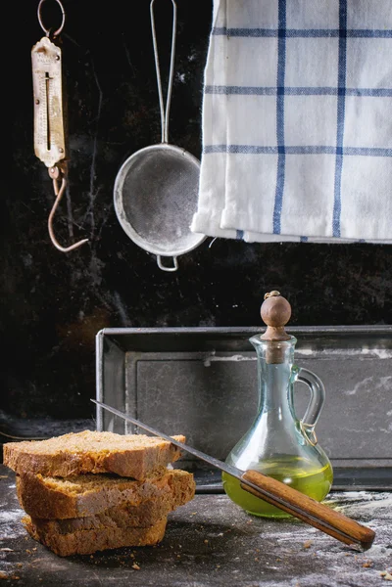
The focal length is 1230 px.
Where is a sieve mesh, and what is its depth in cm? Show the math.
Pixel: (159, 199)
Opposite edges: (156, 145), (163, 254)
Size in the image = √((163 − 156)² + (254 − 145)²) = 109 px
Real size ≈ 9.9 cm
Depth = focal length × real size / size in the image = 1230 × 9.9 / 109 = 111.7 cm
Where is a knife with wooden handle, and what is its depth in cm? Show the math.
Pixel: (275, 493)
Opposite edges: (91, 399), (371, 542)
Size in the image = √((371 − 91)² + (542 − 399)²) = 314 px
Real size ≈ 22.6 cm
Depth = focal length × real size / size in the image = 1230 × 22.6 / 314 = 88.5 cm
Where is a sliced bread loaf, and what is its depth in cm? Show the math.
Pixel: (95, 492)
Opposite edges: (19, 498), (193, 484)
Size in the image = √((193 − 19)² + (498 − 484)²) = 175 px
Real size ≈ 12.8 cm
Depth = focal length × real size / size in the image = 1230 × 12.8 / 175 = 90.0 cm
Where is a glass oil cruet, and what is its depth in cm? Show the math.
Pixel: (279, 420)
Opposite edges: (277, 293), (281, 516)
Size in the image = √((281 − 277)² + (516 − 293)²) = 223 px
Real size ≈ 17.8 cm
Depth = focal length × real size / size in the image = 1230 × 17.8 / 223 = 98.2 cm
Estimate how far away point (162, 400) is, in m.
1.09
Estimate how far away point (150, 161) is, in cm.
111.1
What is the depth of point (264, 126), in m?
1.01
